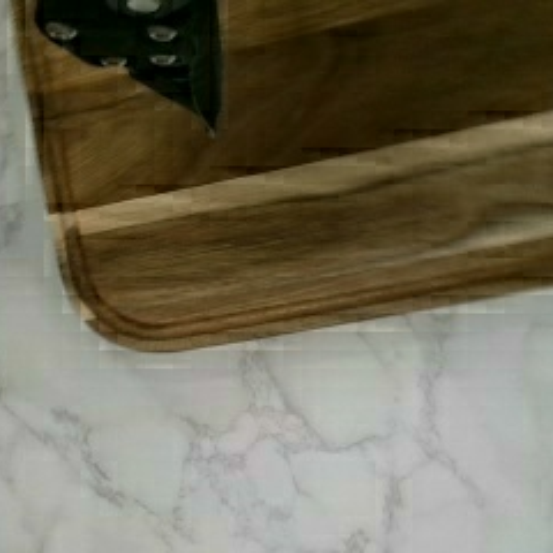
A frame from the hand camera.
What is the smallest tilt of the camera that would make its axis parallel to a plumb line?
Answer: Around 6 deg
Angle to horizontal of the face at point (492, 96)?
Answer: Around 2 deg
